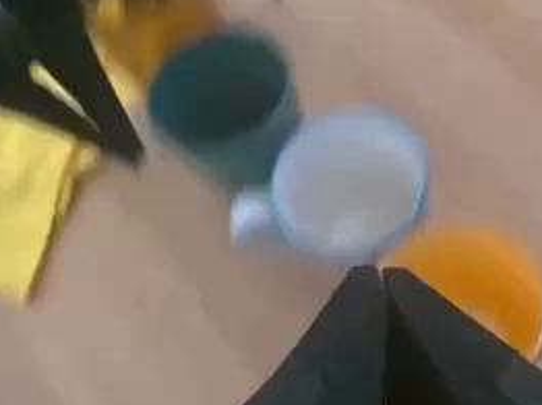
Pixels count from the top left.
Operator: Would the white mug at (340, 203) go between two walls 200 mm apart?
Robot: yes
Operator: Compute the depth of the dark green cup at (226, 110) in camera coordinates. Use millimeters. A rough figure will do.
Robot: around 431 mm
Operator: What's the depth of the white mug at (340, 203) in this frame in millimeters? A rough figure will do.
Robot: around 361 mm
